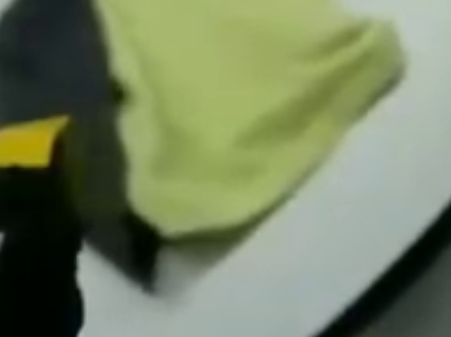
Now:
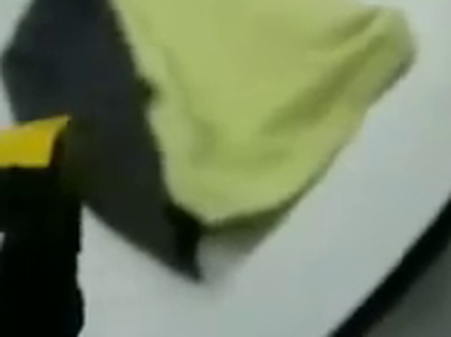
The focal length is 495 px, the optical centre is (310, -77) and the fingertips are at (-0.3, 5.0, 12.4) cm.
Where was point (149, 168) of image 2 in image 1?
[113, 175]
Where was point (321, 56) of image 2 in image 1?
[306, 68]
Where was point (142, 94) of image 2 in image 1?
[114, 97]
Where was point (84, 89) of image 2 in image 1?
[61, 89]
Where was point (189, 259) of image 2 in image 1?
[147, 271]
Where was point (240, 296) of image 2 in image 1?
[198, 311]
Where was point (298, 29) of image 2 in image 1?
[284, 37]
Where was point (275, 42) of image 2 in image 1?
[258, 50]
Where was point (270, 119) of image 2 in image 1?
[247, 130]
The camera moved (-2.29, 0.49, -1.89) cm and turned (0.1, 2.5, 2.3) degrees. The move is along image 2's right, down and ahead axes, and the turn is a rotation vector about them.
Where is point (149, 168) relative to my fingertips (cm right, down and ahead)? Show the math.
In image 1: (113, 175)
Lens distortion: too large to triangulate
Depth: about 26.0 cm
Right of the camera: about -9.7 cm
Down from the camera: about 14.7 cm
Offset = (right, down, depth) - fingertips = (-9.7, 14.7, 26.0) - (-0.3, 5.0, 12.4) = (-9.4, 9.7, 13.6) cm
Between the fingers? no
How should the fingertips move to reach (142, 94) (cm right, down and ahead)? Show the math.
In image 1: (114, 97)
Lens distortion: too large to triangulate
Depth: about 30.6 cm
Right of the camera: about -11.3 cm
Down from the camera: about 11.5 cm
Offset = (right, down, depth) - fingertips = (-11.3, 11.5, 30.6) - (-0.3, 5.0, 12.4) = (-11.0, 6.5, 18.2) cm
Between the fingers? no
